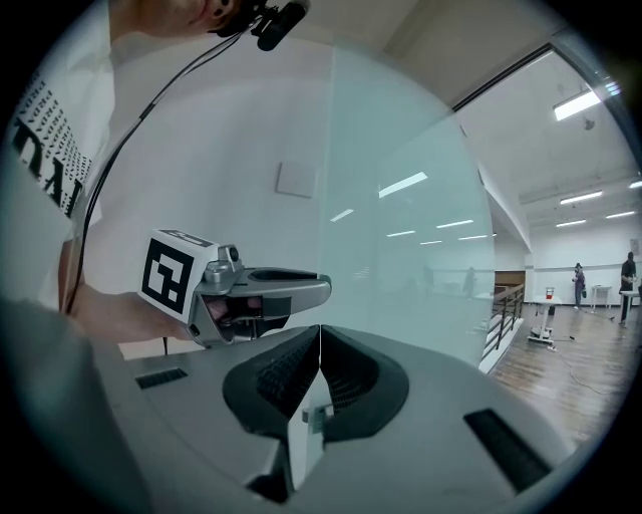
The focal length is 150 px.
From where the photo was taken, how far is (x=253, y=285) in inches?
5.36

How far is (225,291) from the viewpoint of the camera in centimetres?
11.3

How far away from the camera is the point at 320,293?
6.17 inches

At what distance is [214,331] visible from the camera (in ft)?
0.391

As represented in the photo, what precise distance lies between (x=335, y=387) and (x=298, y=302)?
0.080 metres

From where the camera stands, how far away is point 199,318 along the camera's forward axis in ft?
0.382

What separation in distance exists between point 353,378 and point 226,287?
0.119 m

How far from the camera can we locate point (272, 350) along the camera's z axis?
0.067m

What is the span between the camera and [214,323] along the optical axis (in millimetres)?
118

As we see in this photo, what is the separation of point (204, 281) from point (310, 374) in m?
0.121

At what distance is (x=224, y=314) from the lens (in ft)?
0.410

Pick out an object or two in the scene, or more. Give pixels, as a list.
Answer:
- door (401, 221)
- wall (232, 132)

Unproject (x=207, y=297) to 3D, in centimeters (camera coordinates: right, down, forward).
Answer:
(-10.2, 3.8, 11.3)

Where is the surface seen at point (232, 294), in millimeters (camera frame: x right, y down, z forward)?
(-76, 34, 116)
